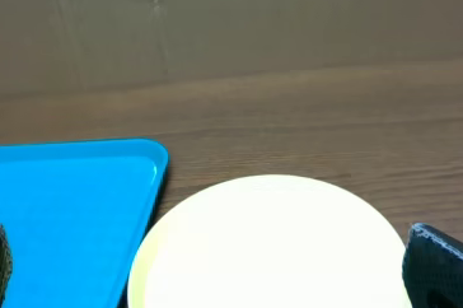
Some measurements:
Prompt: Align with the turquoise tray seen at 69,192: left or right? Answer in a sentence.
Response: With respect to the fingers, the turquoise tray seen at 69,192 is located on the left.

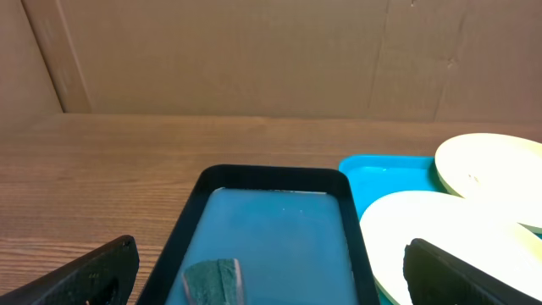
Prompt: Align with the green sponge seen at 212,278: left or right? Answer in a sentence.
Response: With respect to the fingers, the green sponge seen at 212,278 is located on the left.

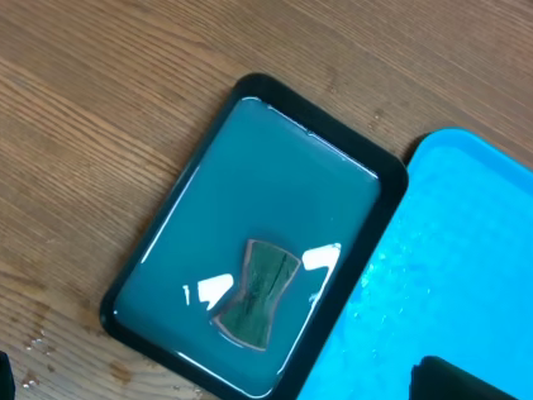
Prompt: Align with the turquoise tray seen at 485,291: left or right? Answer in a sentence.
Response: With respect to the fingers, the turquoise tray seen at 485,291 is located on the right.

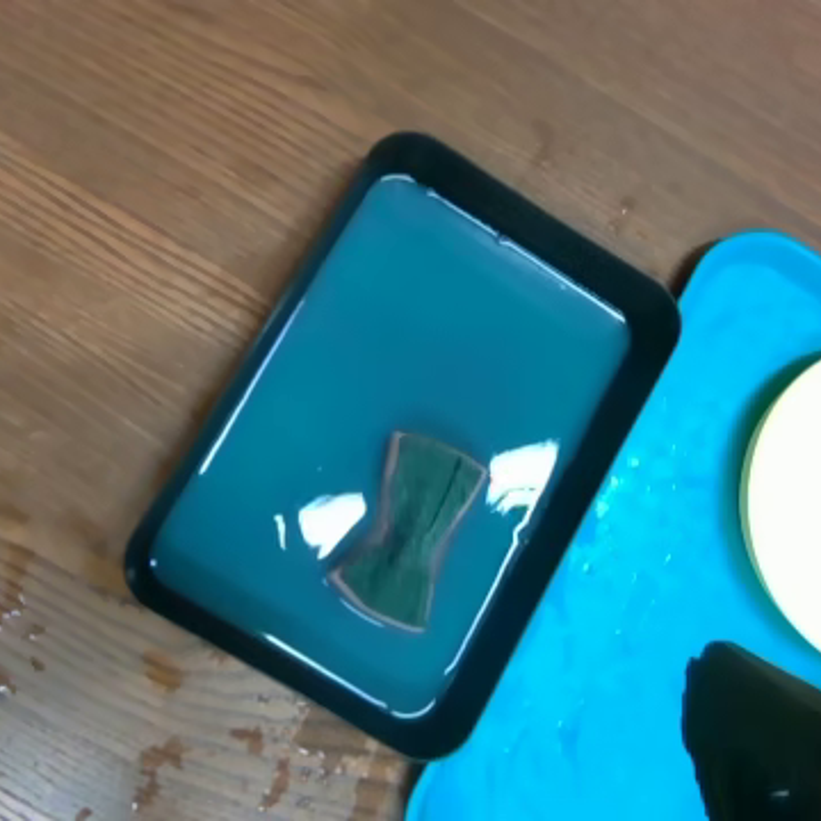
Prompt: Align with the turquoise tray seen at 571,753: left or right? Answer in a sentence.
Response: With respect to the fingers, the turquoise tray seen at 571,753 is located on the right.

